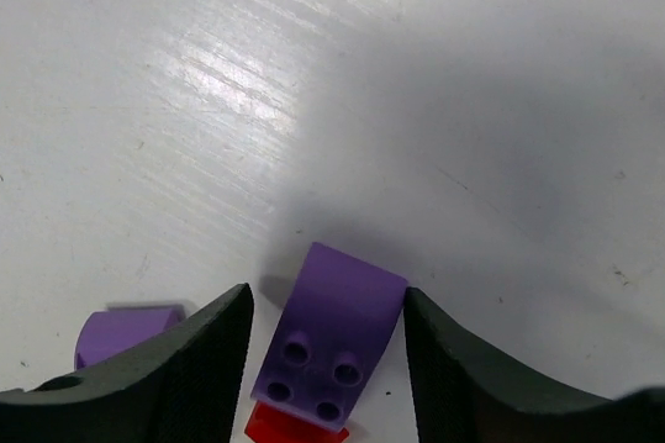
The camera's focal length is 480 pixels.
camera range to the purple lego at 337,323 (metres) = 0.131
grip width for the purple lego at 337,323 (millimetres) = 30
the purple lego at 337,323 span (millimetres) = 49
